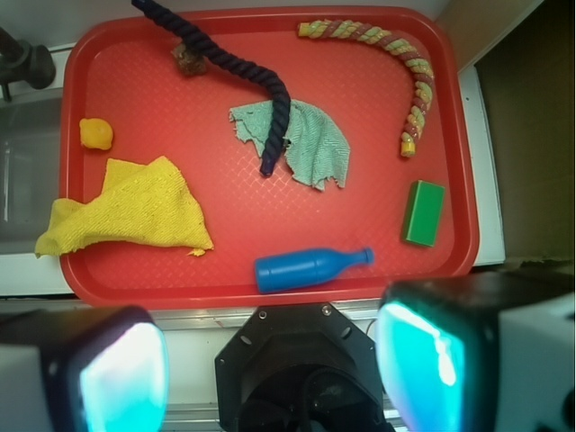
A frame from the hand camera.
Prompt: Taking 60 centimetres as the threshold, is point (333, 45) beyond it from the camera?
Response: no

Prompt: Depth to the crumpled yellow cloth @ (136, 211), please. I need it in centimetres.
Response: 28.7

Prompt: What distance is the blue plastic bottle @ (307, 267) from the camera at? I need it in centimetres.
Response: 28.5

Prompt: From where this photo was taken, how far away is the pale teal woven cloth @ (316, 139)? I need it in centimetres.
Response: 31.8

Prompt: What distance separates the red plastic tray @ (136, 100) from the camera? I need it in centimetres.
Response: 32.4

